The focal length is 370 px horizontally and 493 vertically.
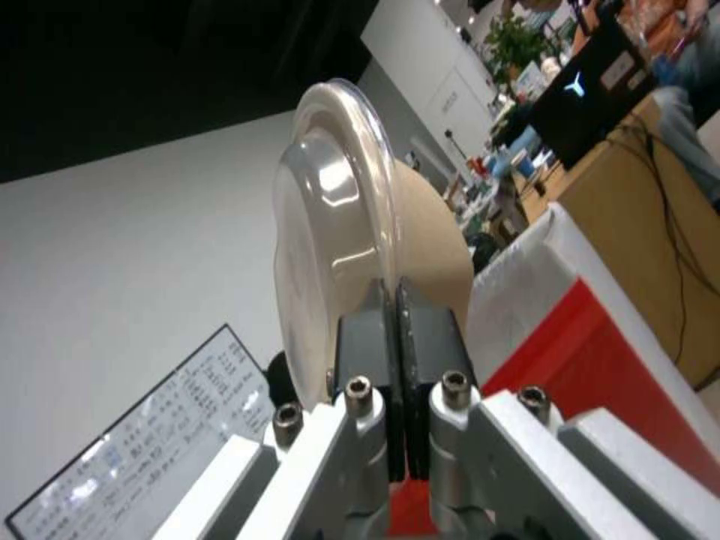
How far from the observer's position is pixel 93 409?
2205mm

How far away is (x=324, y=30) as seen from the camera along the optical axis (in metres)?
5.798

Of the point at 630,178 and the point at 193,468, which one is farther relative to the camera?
the point at 193,468

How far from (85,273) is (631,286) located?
3214mm

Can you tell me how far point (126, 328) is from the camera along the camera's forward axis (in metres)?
2.567

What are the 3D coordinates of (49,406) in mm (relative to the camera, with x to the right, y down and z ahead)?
(-1794, 584, 2084)

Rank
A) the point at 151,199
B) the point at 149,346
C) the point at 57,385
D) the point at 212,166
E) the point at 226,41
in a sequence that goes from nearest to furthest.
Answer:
the point at 57,385 < the point at 149,346 < the point at 151,199 < the point at 212,166 < the point at 226,41

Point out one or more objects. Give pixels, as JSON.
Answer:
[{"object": "red-and-white bag", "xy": [592, 338]}, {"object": "bowl", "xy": [427, 225]}]

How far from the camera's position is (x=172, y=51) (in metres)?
4.252

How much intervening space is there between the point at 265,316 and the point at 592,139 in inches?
108.80

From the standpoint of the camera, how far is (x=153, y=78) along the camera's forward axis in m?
3.873

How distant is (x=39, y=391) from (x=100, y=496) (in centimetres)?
59.6

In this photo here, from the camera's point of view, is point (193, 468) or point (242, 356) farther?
point (242, 356)

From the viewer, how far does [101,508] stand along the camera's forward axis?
1.966 metres

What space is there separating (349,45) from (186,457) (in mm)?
6066

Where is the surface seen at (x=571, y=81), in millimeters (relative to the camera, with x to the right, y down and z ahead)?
(807, -547, 1382)

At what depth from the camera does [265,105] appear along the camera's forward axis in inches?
199.80

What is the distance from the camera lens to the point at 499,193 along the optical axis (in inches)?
109.45
